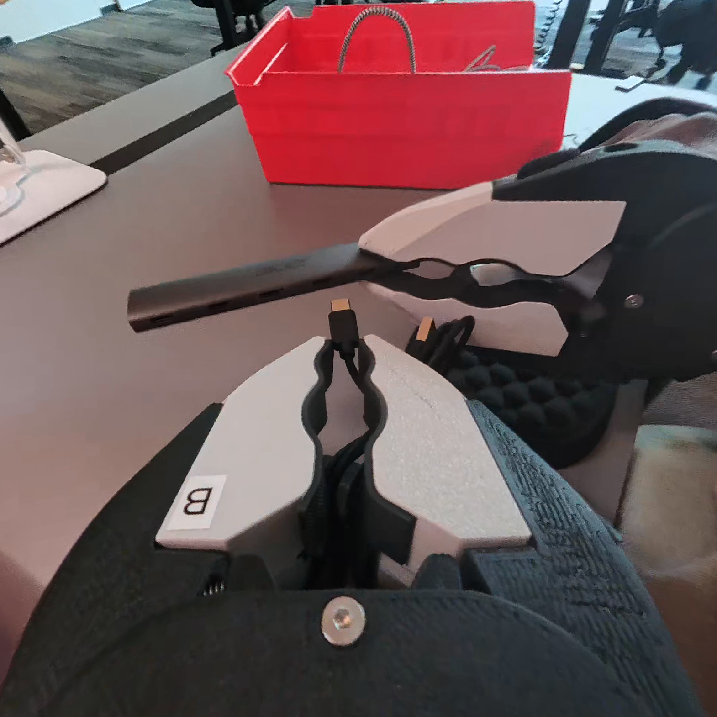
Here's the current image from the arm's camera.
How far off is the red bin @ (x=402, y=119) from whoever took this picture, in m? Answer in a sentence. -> The estimated depth of the red bin @ (x=402, y=119) from the camera is 0.330 m.
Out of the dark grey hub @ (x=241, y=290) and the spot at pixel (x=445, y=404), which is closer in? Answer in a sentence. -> Of the dark grey hub @ (x=241, y=290) and the spot at pixel (x=445, y=404), the one in front from the camera's view is the spot at pixel (x=445, y=404).
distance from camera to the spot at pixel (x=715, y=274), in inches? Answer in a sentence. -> The camera is separated from the spot at pixel (x=715, y=274) by 4.9 in.
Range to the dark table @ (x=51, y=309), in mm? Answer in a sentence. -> The estimated depth of the dark table @ (x=51, y=309) from the camera is 298 mm.
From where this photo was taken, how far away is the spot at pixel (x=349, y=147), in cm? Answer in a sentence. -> From the viewpoint of this photo, the spot at pixel (x=349, y=147) is 35.8 cm away.
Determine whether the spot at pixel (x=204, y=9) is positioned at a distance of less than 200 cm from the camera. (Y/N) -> N.
